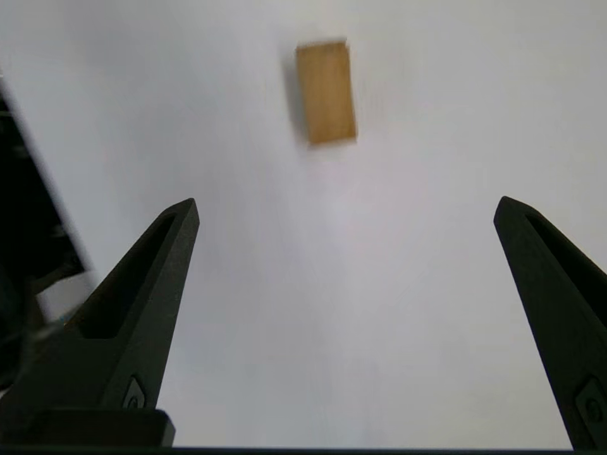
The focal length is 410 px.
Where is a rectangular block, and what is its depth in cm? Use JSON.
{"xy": [322, 59], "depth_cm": 26.9}
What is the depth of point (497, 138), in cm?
33.9
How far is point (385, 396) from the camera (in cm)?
37.9
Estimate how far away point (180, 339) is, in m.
0.341
